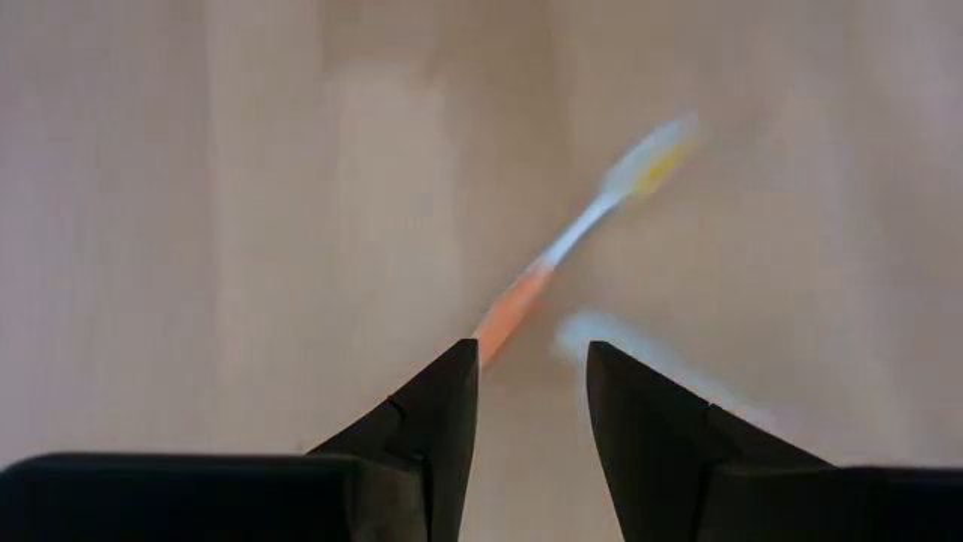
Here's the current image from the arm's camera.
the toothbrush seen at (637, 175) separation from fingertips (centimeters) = 11
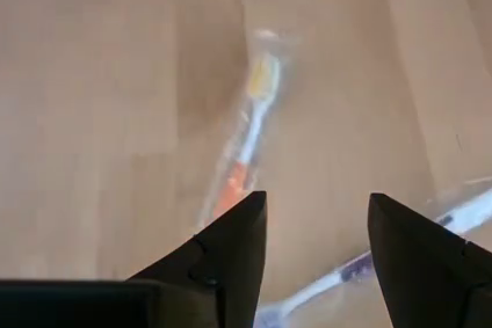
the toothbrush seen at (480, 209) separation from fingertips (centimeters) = 13
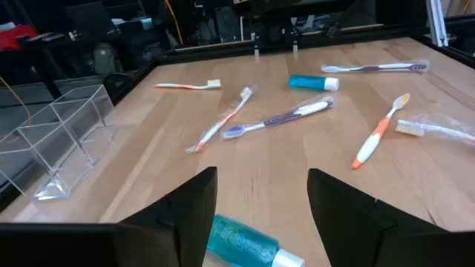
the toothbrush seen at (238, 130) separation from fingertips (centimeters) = 27
